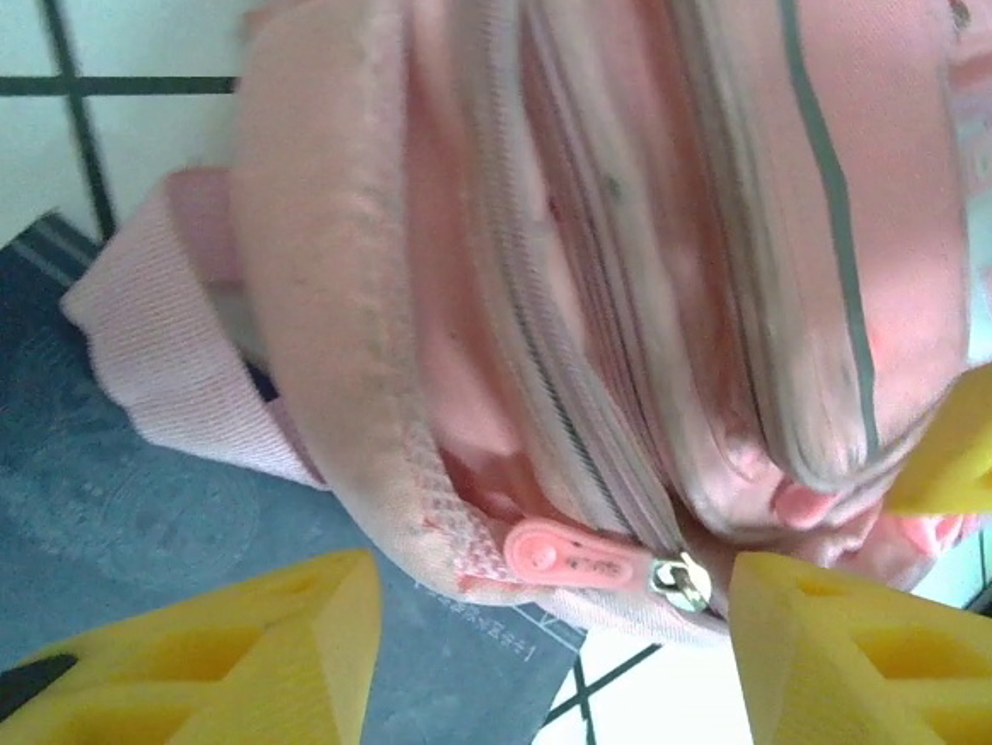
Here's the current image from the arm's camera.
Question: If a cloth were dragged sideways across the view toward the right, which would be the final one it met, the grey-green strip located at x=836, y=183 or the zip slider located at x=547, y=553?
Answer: the grey-green strip

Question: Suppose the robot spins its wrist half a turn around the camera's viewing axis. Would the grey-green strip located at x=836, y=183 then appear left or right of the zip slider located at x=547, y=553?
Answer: left

